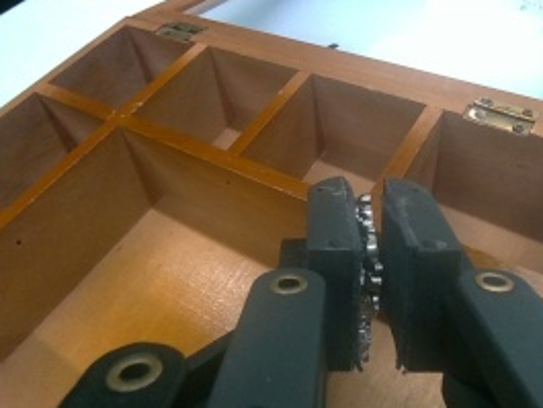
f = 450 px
1. How far does the small corner pocket at x=503, y=189 lie from the point of view of this shot?
6.9 inches
2. How far does the surface at x=386, y=103 lie from the point of view of this shot?
7.3 inches
3. Which is further into the scene, the surface at x=423, y=152 or the surface at x=97, y=158?
The surface at x=97, y=158
4. Report the depth value at the surface at x=99, y=107.
8.5 inches
